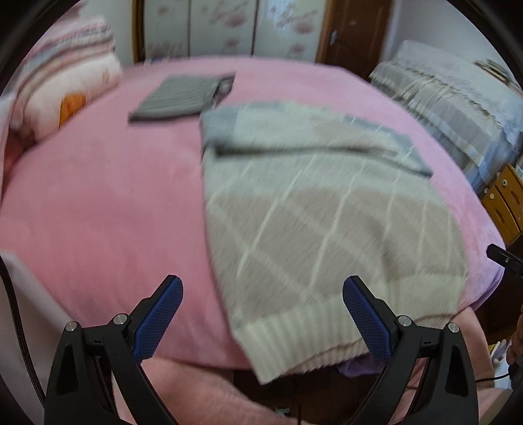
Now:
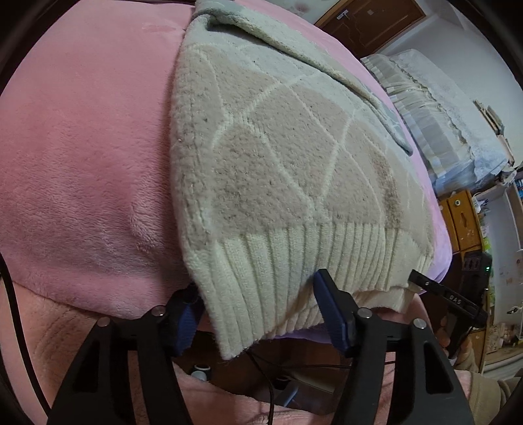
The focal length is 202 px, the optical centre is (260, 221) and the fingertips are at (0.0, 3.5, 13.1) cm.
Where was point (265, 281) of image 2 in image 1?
[280, 339]
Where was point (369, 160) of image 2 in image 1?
[364, 229]
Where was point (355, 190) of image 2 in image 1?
[342, 268]
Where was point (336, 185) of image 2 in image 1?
[324, 271]
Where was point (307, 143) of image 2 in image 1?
[300, 247]
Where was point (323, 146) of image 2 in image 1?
[314, 244]
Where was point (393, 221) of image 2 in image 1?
[390, 274]
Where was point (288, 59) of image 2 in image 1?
[284, 160]
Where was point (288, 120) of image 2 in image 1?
[285, 235]
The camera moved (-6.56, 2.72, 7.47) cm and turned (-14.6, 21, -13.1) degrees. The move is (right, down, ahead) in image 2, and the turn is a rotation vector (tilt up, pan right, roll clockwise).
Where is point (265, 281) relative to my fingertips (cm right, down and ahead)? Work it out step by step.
Same point in image 1: (280, 339)
Lens distortion: noticeable, but triangulation still works here
Without the rotation = (280, 339) rotated by (14.6, -21, 13.1) degrees = (186, 275)
Disparity in x = 186 − 265 = -79 px
Pixels from centre = 186 − 260 = -74 px
Depth = (focal length × move right − pixels from centre × move ahead) ÷ disparity = (202 × (-6.56) − (-74) × 7.47) ÷ (-79) = (-1325.12 − (-552.78)) ÷ (-79) = -772.34 ÷ (-79) = 9.8 cm
Right of the camera = (x − centre x) × depth ÷ focal length = (265 − 260) × 9.8 ÷ 202 = 0.2 cm
Down from the camera = (y − centre y) × depth ÷ focal length = (281 − 221) × 9.8 ÷ 202 = 2.9 cm
Offset = (right, down, depth) − fingertips = (0.2, 2.9, 9.8) − (0.0, 3.5, 13.1) = (0.2, -0.6, -3.3) cm
Would closing now pinch that exact spot? maybe
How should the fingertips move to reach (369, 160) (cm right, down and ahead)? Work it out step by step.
Same point in image 1: (364, 229)
Lens distortion: too large to triangulate
Depth by eye ≈ 16.1 cm
Right of the camera ≈ 10.1 cm
Down from the camera ≈ -5.7 cm
Offset = (right, down, depth) − fingertips = (10.1, -5.7, 16.1) − (0.0, 3.5, 13.1) = (10.1, -9.2, 3.0) cm
Would closing now pinch that exact spot? no
